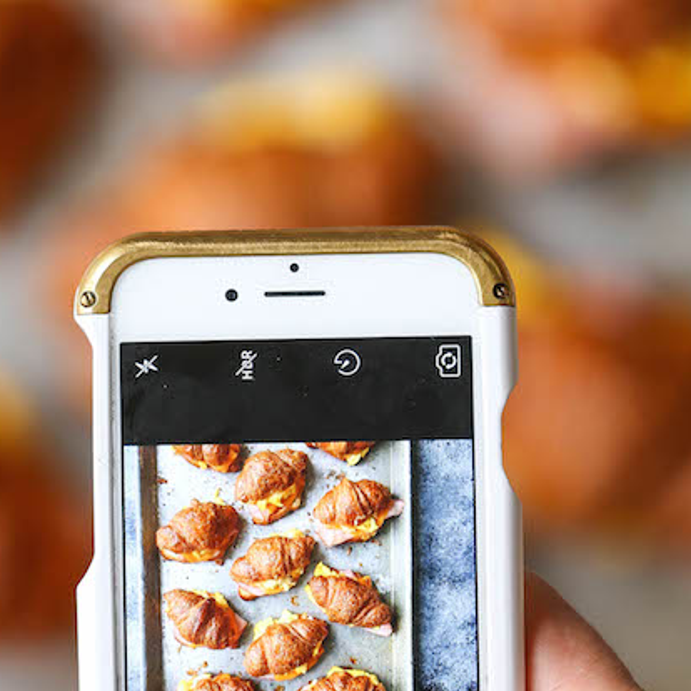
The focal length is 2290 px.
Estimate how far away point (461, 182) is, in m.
0.670
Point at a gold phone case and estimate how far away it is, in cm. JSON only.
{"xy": [95, 304], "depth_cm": 40.0}
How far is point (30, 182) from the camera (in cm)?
67.5
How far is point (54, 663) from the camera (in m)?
0.658
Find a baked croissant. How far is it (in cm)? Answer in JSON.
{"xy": [261, 172], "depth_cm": 63.0}
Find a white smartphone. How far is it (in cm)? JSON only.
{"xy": [301, 646], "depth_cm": 39.2}
